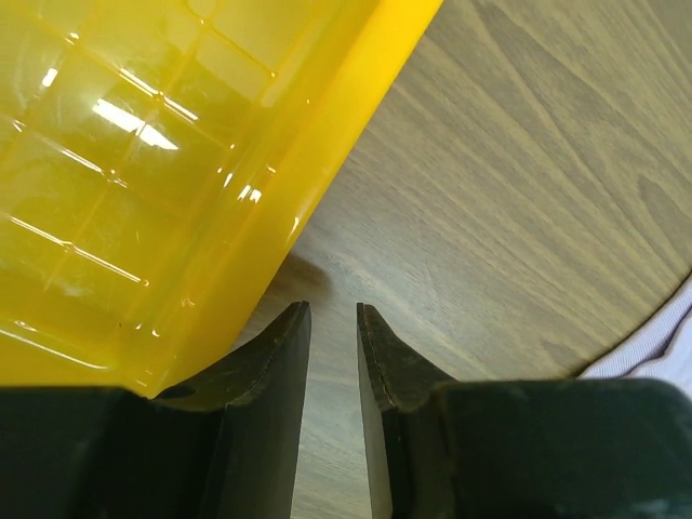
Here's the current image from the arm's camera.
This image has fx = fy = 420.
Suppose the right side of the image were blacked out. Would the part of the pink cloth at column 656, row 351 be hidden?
yes
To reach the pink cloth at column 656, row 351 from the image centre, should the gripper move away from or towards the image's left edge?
away from
